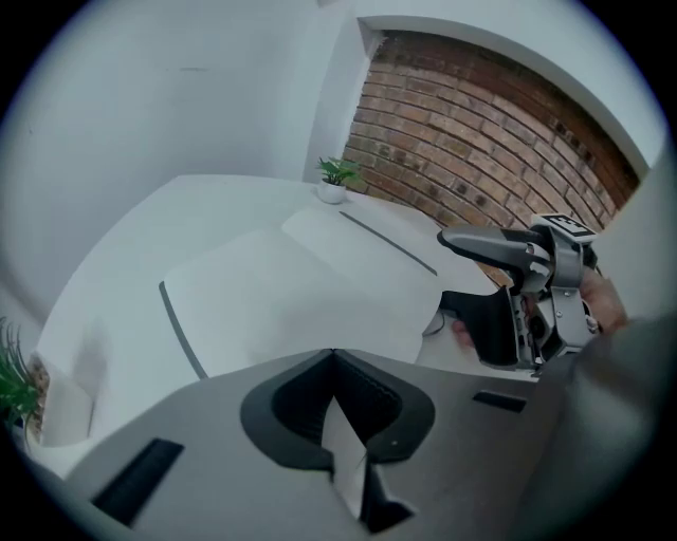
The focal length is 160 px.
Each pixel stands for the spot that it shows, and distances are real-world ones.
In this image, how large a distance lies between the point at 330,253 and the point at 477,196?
0.587m

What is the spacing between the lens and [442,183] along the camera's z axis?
470 mm

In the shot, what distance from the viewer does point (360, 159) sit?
0.605m

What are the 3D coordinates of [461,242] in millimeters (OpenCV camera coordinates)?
(98, -20, 105)

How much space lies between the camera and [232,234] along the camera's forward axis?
186mm

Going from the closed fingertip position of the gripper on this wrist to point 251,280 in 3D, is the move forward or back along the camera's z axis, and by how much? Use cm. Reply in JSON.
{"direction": "forward", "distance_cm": 3.0}

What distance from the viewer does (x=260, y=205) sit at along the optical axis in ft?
0.843

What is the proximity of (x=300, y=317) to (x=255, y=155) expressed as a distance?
65.9 centimetres

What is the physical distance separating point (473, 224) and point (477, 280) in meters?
0.300

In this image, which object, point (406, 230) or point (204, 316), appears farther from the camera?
point (406, 230)

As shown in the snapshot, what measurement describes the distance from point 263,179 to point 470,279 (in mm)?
541

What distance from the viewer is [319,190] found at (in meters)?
0.317

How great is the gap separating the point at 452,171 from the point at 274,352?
0.686 meters

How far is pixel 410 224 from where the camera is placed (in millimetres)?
394

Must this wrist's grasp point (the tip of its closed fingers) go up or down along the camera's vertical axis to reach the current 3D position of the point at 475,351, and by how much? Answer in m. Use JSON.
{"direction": "down", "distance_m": 0.054}

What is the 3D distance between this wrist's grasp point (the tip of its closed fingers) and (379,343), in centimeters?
3.5

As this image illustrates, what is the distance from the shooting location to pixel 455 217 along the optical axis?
1.609 ft

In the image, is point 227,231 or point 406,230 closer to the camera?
point 227,231

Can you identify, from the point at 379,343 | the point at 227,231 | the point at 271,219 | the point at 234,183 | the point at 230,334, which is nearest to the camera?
the point at 230,334

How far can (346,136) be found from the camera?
1.917 feet

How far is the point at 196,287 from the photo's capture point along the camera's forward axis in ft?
0.384

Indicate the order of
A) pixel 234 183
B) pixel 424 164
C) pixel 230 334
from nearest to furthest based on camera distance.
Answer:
pixel 230 334, pixel 234 183, pixel 424 164

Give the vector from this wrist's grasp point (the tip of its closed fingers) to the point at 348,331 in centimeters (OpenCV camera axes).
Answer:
(0.3, -0.1, 1.9)

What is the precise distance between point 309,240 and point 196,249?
14.1cm

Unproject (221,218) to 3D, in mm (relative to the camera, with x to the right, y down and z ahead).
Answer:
(-170, -76, 205)

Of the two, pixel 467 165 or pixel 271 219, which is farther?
pixel 467 165

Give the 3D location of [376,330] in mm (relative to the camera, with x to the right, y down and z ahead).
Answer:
(37, 55, 136)
